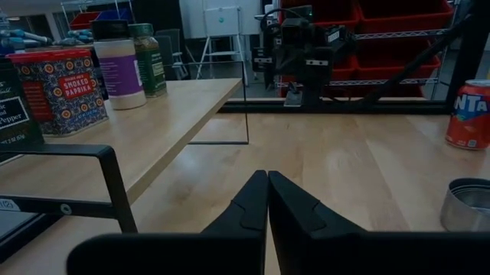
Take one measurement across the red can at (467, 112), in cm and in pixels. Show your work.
True size ≈ 12.9 cm
Endpoints: (467, 81), (467, 148)
Size in pixels = 148 - 81 = 67 px
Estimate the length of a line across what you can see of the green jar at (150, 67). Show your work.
True size ≈ 10.7 cm
Endpoints: (141, 24), (157, 95)
Size in pixels = sqrt((157 - 141)^2 + (95 - 24)^2) = 73 px
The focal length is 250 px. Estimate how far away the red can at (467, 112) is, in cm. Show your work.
Depth = focal length * true size / size in pixels = 250 * 12.9 / 67 = 48.1 cm
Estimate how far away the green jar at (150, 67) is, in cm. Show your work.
Depth = focal length * true size / size in pixels = 250 * 10.7 / 73 = 36.6 cm
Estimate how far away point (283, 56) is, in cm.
54.7
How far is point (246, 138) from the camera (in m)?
0.602
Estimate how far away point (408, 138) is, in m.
0.541
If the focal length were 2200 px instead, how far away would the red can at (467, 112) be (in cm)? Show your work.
Depth = focal length * true size / size in pixels = 2200 * 12.9 / 67 = 423.6 cm
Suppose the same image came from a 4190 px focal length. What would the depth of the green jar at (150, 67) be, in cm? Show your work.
Depth = focal length * true size / size in pixels = 4190 * 10.7 / 73 = 614.2 cm
